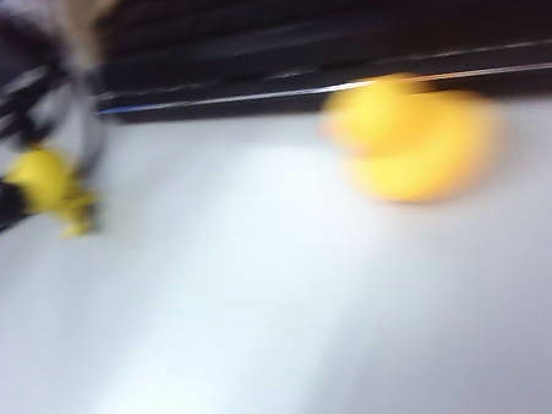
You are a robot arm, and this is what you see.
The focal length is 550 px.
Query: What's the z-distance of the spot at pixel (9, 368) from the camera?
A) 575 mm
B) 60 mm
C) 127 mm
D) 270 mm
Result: D
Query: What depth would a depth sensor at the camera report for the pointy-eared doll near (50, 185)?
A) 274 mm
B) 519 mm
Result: A
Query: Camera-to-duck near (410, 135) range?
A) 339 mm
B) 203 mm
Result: B
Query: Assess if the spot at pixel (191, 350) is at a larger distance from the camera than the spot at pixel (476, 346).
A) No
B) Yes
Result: B
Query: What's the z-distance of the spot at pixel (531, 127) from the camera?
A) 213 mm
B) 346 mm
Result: A
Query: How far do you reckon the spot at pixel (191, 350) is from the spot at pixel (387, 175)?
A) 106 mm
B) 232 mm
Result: A
